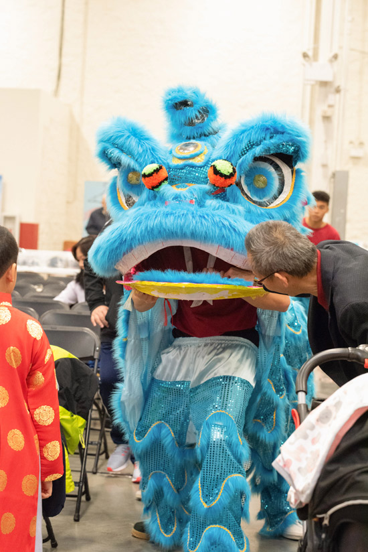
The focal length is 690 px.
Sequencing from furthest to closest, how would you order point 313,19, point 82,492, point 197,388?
1. point 313,19
2. point 82,492
3. point 197,388

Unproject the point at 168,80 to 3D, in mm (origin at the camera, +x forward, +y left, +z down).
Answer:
(13305, 301, -3748)

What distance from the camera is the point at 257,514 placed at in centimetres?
360

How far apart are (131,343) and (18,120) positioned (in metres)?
9.97

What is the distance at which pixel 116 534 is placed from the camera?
3527 millimetres

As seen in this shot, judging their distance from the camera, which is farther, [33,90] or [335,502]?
[33,90]

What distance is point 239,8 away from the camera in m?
13.1

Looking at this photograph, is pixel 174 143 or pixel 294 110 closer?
pixel 174 143

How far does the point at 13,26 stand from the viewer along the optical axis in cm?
1341

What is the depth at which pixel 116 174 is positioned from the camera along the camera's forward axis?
11.6 ft

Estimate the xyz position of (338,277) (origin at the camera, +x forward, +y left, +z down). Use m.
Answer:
(2.02, -0.45, 0.00)

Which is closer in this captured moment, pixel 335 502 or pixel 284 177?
pixel 335 502

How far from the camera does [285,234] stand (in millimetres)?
2100

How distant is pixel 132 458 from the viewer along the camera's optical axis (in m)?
4.55

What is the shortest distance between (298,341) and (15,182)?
9.92m

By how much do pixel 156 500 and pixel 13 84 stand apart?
11845 millimetres

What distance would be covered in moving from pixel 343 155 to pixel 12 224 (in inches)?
244

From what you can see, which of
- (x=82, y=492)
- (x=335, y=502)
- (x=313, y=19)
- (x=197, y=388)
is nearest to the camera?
(x=335, y=502)

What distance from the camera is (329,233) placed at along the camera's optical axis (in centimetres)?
673

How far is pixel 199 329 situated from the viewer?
3.00 metres

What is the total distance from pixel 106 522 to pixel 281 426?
120 cm

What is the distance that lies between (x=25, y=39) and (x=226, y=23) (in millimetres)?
3884

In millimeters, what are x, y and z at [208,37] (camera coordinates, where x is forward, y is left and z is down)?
(13141, -462, -4499)
